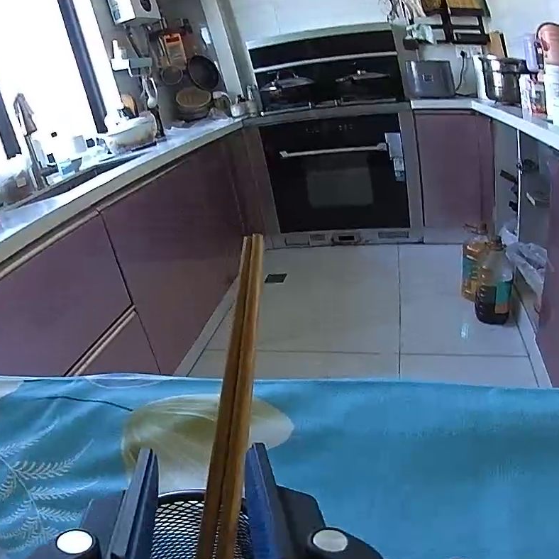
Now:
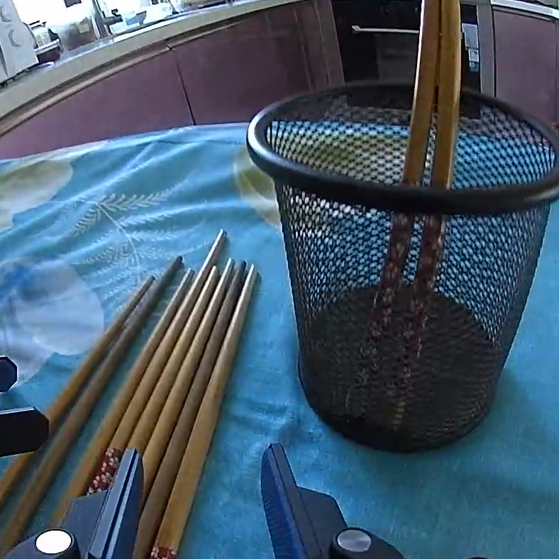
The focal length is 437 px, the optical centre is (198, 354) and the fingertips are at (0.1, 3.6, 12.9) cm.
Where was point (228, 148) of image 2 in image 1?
[119, 414]
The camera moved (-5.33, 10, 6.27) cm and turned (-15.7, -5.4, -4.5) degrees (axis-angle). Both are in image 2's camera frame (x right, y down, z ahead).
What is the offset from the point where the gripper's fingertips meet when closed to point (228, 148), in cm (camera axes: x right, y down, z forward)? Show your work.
Match in image 1: (119, 414)
Lens distortion: too large to triangulate
Depth ≈ 30.1 cm
Right of the camera ≈ 2.3 cm
Down from the camera ≈ -15.4 cm
Offset = (right, down, depth) - fingertips = (2.3, -15.4, 30.1) - (0.1, 3.6, 12.9) = (2.2, -19.0, 17.2) cm
Between the fingers? no
